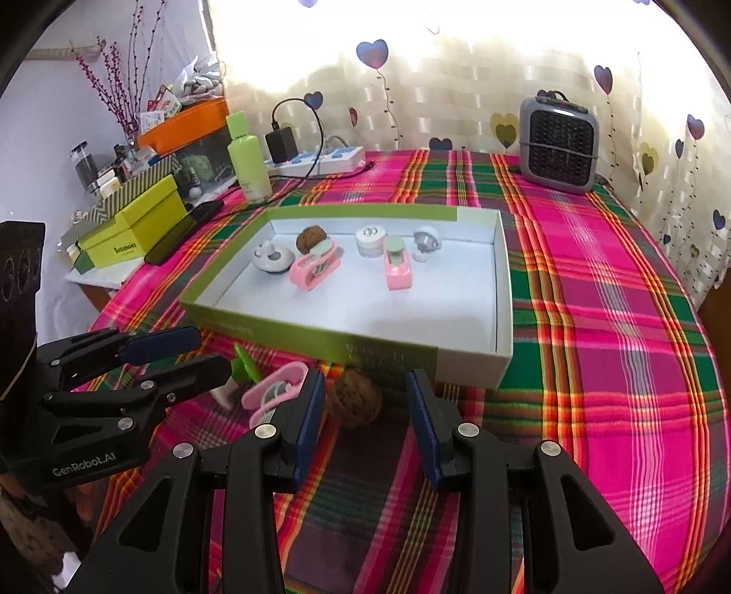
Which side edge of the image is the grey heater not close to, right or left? left
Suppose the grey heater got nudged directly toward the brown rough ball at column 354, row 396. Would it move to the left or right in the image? left
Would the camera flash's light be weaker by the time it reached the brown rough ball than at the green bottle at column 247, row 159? no
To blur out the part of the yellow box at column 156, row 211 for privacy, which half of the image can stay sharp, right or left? right
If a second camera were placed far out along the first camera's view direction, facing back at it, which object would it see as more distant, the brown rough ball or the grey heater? the brown rough ball
